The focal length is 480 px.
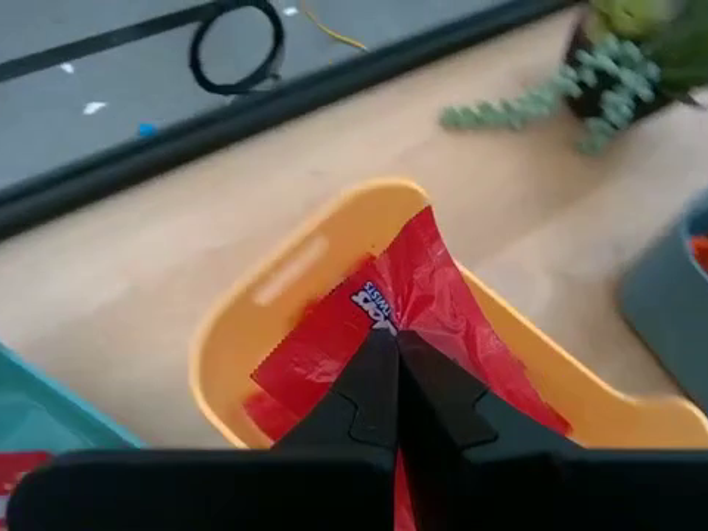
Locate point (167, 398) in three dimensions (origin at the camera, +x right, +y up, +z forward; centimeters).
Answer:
(-9.8, -7.0, 25.1)

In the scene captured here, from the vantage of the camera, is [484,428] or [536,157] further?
[536,157]

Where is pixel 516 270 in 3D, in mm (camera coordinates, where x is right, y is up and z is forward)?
(107, -3, 312)

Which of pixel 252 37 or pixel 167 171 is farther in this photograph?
pixel 252 37

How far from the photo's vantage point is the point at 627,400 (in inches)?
8.97

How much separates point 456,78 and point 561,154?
10.1cm

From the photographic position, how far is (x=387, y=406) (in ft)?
0.225

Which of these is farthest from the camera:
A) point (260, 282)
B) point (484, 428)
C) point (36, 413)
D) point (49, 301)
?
point (49, 301)

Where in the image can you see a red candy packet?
(409, 307)

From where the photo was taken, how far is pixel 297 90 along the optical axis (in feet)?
1.102

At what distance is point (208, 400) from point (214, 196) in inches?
6.33

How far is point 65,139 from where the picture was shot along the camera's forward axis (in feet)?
4.051

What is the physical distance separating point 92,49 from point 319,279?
1.490 meters

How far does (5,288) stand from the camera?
0.265 metres

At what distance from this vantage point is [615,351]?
29.5 cm

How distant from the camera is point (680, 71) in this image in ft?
1.024

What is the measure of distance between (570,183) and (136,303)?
12.01 inches

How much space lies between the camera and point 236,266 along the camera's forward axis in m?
0.288
